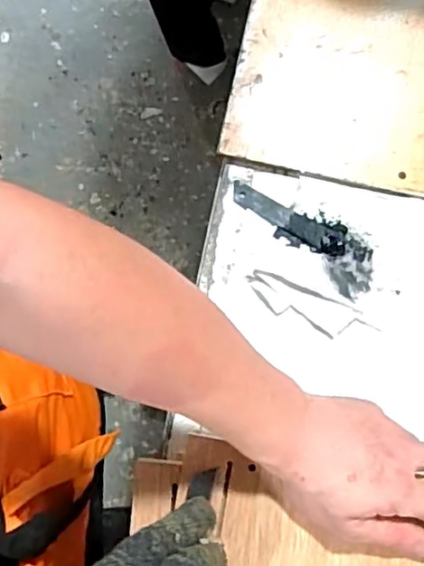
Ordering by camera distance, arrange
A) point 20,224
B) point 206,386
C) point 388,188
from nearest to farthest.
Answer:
1. point 20,224
2. point 206,386
3. point 388,188

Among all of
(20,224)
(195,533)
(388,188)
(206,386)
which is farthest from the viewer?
(388,188)

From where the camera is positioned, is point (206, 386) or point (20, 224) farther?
point (206, 386)

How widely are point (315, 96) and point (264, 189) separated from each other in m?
0.093

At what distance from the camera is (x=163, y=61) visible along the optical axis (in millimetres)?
1369

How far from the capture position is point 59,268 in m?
0.247

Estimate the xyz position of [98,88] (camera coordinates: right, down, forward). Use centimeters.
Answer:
(-26.0, -45.3, 136.9)

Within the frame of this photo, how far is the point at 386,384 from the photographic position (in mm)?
482

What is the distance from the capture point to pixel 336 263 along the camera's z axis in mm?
489

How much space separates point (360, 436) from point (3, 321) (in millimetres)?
238

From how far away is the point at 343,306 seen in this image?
487 millimetres

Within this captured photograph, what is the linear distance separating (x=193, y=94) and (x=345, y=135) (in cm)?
93.2

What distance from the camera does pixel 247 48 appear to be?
1.694ft

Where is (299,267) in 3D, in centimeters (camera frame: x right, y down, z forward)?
(7.1, -1.4, 48.7)

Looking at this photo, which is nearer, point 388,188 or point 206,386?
point 206,386

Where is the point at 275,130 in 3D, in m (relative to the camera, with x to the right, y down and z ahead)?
(0.054, -0.131, 0.505)

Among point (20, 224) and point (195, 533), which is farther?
point (195, 533)

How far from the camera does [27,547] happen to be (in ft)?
1.381

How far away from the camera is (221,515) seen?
16.03 inches

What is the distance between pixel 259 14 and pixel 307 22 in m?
0.044

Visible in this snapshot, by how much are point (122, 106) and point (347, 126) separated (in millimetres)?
965

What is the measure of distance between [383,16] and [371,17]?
12mm

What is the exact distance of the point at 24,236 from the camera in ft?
0.785
